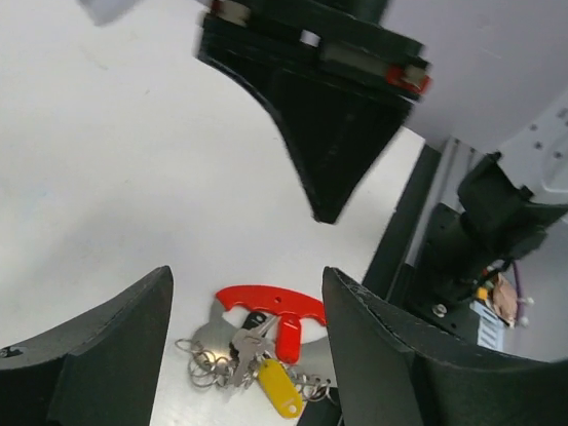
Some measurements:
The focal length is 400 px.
In image coordinates, the red grip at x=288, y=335 lies on the following side of the gripper: right.
The red grip at x=288, y=335 is offset from the yellow tag at x=274, y=381, in the camera's directions, by 0.014 meters to the right, 0.028 meters up and 0.035 meters forward.
